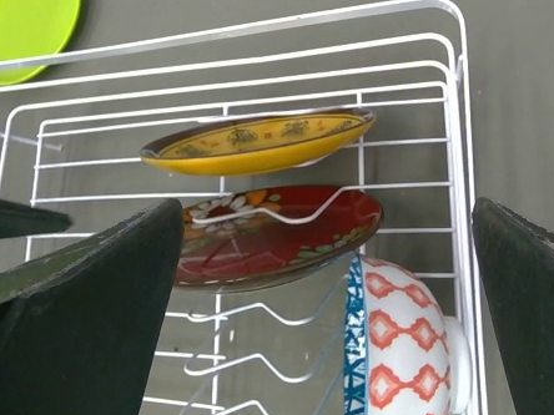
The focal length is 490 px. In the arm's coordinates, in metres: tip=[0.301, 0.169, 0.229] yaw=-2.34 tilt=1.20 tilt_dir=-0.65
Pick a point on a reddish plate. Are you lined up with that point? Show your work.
Reddish plate: pixel (278, 232)
Spot straight below the gripper: (417, 259)
Error right in the picture ≈ -0.069 m
Error up in the picture ≈ 0.011 m
Picture right, in the arm's axes = (cos(yaw), sin(yaw)) = (cos(-2.34), sin(-2.34)) = (-0.696, -0.718)
Picture up, in the arm's axes = (-sin(yaw), cos(yaw)) = (0.718, -0.696)
Move = error right × picture right + error up × picture up = -0.069 × (-0.696, -0.718) + 0.011 × (0.718, -0.696) = (0.056, 0.042) m
Target = tip + move = (0.301, 0.169) + (0.056, 0.042) = (0.357, 0.211) m
Distance to move = √(0.056² + 0.042²) = 0.070 m
Lined up (within 0.02 m)? 0.070 ≥ 0.02, so no
